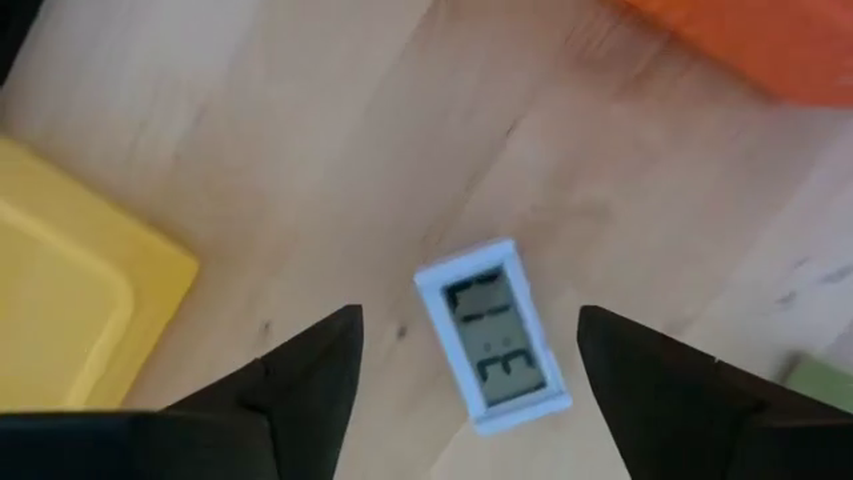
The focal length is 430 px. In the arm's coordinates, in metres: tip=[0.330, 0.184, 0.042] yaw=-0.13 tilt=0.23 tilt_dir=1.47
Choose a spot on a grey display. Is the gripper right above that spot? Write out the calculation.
Grey display: at (492, 335)
Where the gripper would land: (461, 289)
Gap right in the image ≈ 0.011 m
Gap up in the image ≈ -0.016 m
Image right, in the arm's axes = (cos(yaw), sin(yaw)) = (cos(-0.13), sin(-0.13)) = (0.992, -0.130)
Image up, in the arm's axes = (-sin(yaw), cos(yaw)) = (0.130, 0.992)
Move = gap right × image right + gap up × image up = 0.011 × (0.992, -0.130) + (-0.016) × (0.130, 0.992) = (0.009, -0.017) m
Target = tip + move = (0.330, 0.184) + (0.009, -0.017) = (0.339, 0.167) m
Length of the move = √(0.009² + (-0.017)²) = 0.019 m
Lined up (within 0.02 m)? 0.019 < 0.02, so yes
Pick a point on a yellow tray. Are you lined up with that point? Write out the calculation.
Yellow tray: at (67, 307)
Where the gripper would land: (461, 289)
Gap right in the image ≈ -0.149 m
Gap up in the image ≈ -0.009 m
Image right, in the arm's axes = (cos(yaw), sin(yaw)) = (cos(-0.13), sin(-0.13)) = (0.992, -0.130)
Image up, in the arm's axes = (-sin(yaw), cos(yaw)) = (0.130, 0.992)
Move = gap right × image right + gap up × image up = -0.149 × (0.992, -0.130) + (-0.009) × (0.130, 0.992) = (-0.149, 0.010) m
Target = tip + move = (0.330, 0.184) + (-0.149, 0.010) = (0.181, 0.194) m
Length of the move = √((-0.149)² + 0.010²) = 0.149 m
Lined up (within 0.02 m)? 0.149 ≥ 0.02, so no
